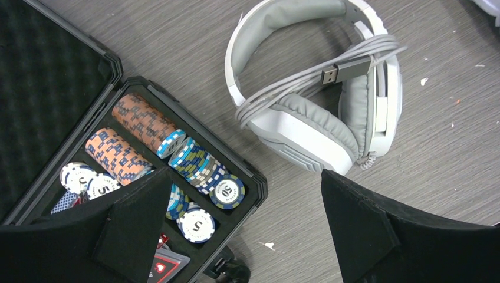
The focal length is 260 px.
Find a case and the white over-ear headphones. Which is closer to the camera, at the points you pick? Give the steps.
Case: at (28, 108), depth ≈ 28.2 cm
White over-ear headphones: at (322, 141), depth ≈ 22.8 cm
Depths: 22.8 < 28.2
Closer: white over-ear headphones
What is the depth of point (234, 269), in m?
0.305
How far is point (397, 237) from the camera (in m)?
0.074
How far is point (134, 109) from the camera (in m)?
0.276
